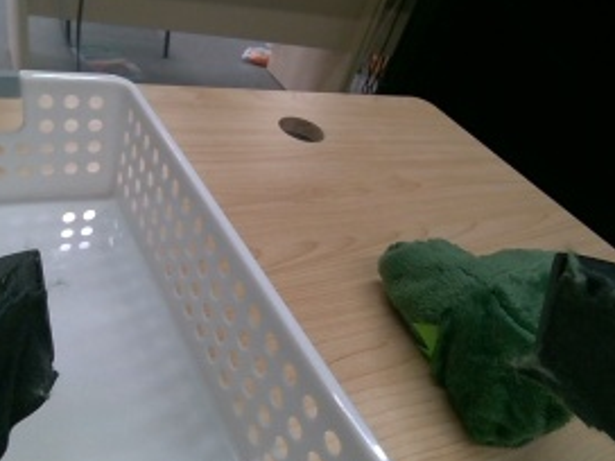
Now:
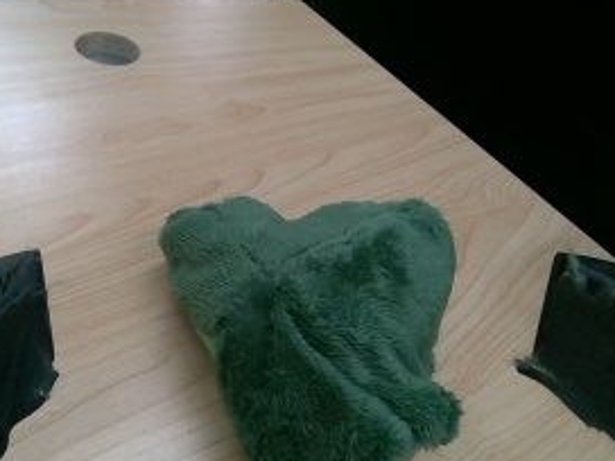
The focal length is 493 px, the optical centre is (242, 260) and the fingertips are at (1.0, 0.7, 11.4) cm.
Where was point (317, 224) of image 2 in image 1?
[507, 258]
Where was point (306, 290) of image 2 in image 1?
[512, 293]
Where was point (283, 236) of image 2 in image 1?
[486, 262]
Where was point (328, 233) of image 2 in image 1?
[519, 264]
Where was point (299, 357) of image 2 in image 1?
[514, 332]
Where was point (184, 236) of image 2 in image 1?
[407, 258]
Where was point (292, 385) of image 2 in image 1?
[508, 349]
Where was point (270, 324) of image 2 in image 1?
[487, 313]
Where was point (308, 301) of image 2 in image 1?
[515, 300]
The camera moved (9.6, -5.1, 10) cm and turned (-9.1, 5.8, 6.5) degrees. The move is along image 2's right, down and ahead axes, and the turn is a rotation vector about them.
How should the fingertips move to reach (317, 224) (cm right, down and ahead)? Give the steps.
Match in image 1: (507, 258)
Lens distortion: small
With the camera's turn undone = (507, 258) rotated by (9.1, -5.8, -6.5) degrees = (444, 154)
Shift in x = 444 − 317 = 127 px
Pixels from centre = 444 − 242 = 202 px
Depth = (focal length × move right − pixels from centre × move ahead) / shift = (493 × 9.6 − 202 × 10) / 127 = (4732.8 − 2020) / 127 = 2712.8 / 127 = 21.4 cm
Right of the camera = (x − centre x) × depth / focal length = (317 − 242) × 21.4 / 493 = 3.3 cm
Down from the camera = (y − centre y) × depth / focal length = (224 − 260) × 21.4 / 493 = -1.6 cm
From the fingertips = (right, down, depth) − fingertips = (3.3, -1.6, 21.4) − (1.0, 0.7, 11.4) = (2.3, -2.3, 10.0) cm
If I closed now, would that point be between the fingertips? no
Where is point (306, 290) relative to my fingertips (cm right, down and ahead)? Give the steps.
Match in image 1: (512, 293)
Lens distortion: small
With the camera's turn undone = (512, 293) rotated by (9.1, -5.8, -6.5) degrees = (449, 188)
Shift in x = 449 − 306 = 143 px
Pixels from centre = 449 − 242 = 207 px
Depth = (focal length × move right − pixels from centre × move ahead) / shift = (493 × 9.6 − 207 × 10) / 143 = (4732.8 − 2070) / 143 = 2662.8 / 143 = 18.6 cm
Right of the camera = (x − centre x) × depth / focal length = (306 − 242) × 18.6 / 493 = 2.4 cm
Down from the camera = (y − centre y) × depth / focal length = (290 − 260) × 18.6 / 493 = 1.1 cm
From the fingertips = (right, down, depth) − fingertips = (2.4, 1.1, 18.6) − (1.0, 0.7, 11.4) = (1.4, 0.4, 7.2) cm
If I closed now, would that point be between the fingertips? no
